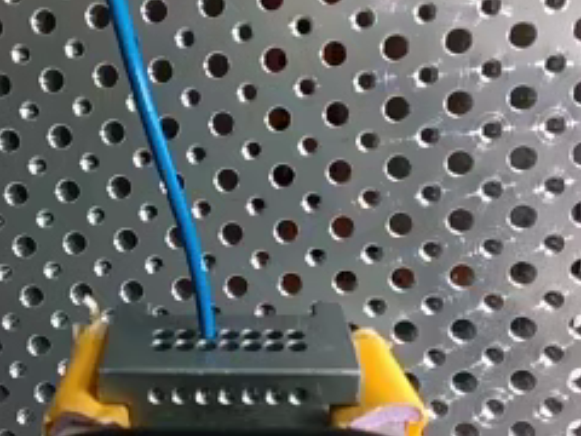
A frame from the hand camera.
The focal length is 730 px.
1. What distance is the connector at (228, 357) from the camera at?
Looks like 0.114 m.
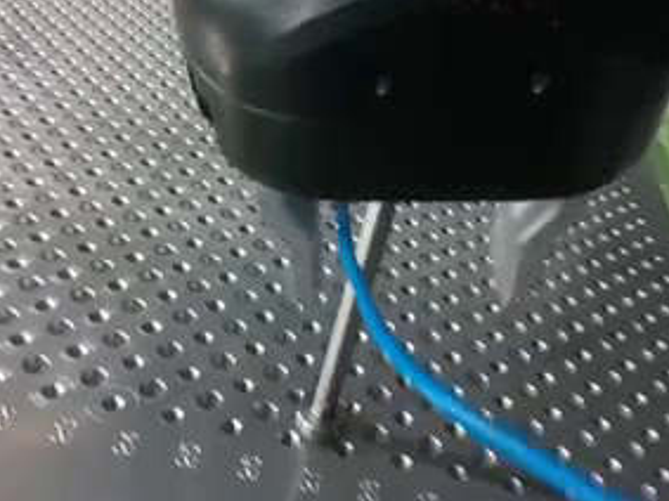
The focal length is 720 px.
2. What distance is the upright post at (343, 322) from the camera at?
Looks like 0.223 m.
